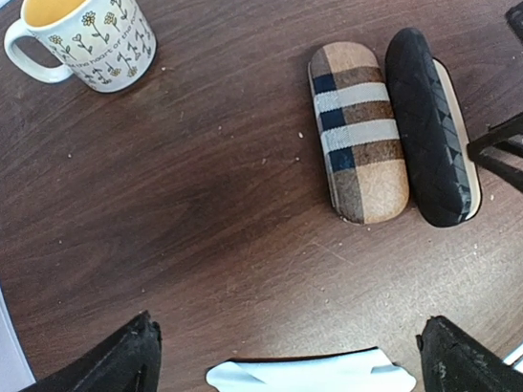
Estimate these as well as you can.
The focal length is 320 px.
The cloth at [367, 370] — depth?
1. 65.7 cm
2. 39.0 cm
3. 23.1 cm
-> 3
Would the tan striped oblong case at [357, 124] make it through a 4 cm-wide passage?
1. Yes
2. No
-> 2
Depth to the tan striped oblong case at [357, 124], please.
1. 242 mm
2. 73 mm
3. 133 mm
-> 1
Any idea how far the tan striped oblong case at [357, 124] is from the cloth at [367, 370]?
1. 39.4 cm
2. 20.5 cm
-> 2
